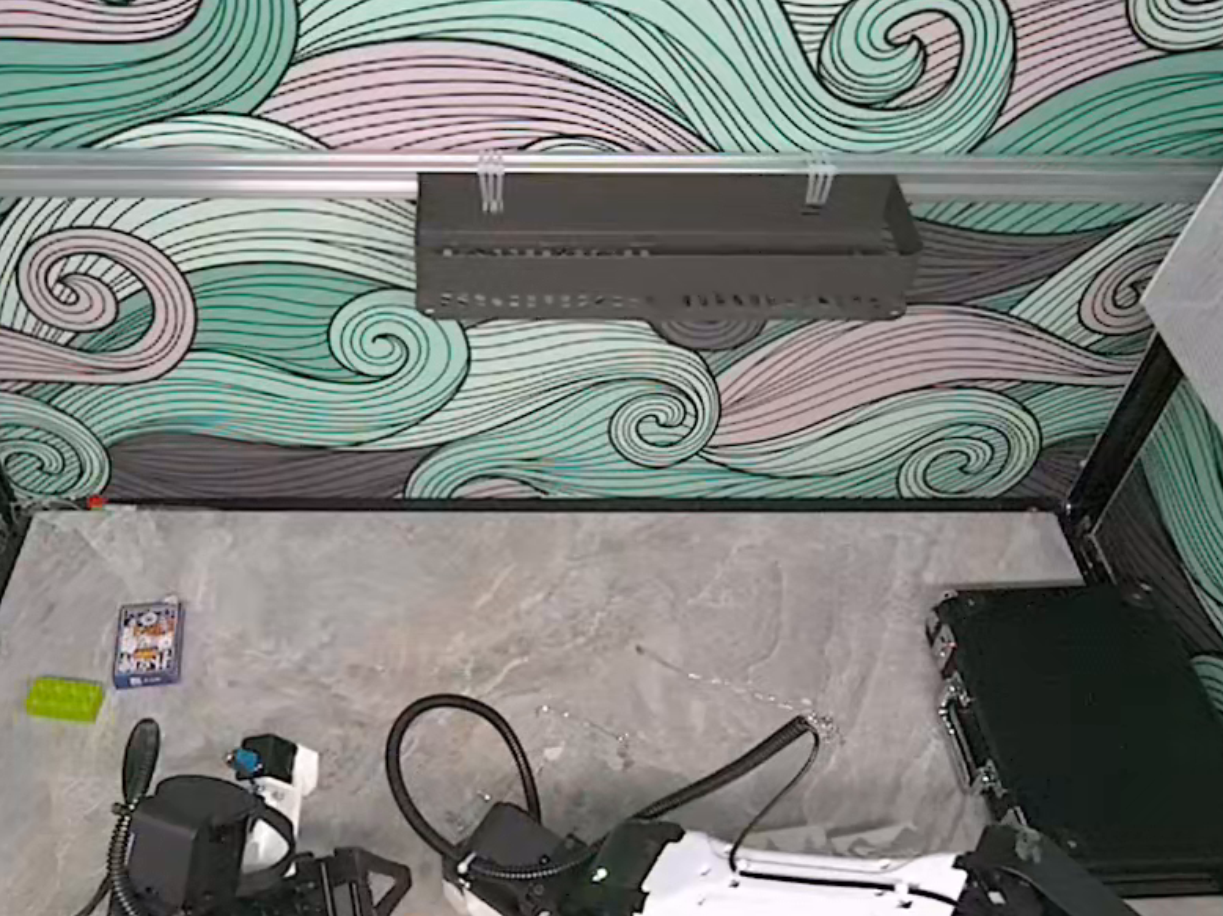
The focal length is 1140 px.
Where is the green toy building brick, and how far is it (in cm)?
(74, 703), 105.5 cm
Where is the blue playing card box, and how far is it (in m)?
(150, 635), 1.104 m
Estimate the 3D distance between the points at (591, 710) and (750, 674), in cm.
15.7
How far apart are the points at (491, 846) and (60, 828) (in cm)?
47.3
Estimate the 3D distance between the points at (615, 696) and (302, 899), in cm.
43.4
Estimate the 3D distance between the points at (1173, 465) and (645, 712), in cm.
58.7
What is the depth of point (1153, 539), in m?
1.167
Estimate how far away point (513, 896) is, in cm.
71.2
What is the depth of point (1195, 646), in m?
1.096
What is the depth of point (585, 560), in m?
1.202
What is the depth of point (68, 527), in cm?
122.2
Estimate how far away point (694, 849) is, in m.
0.632
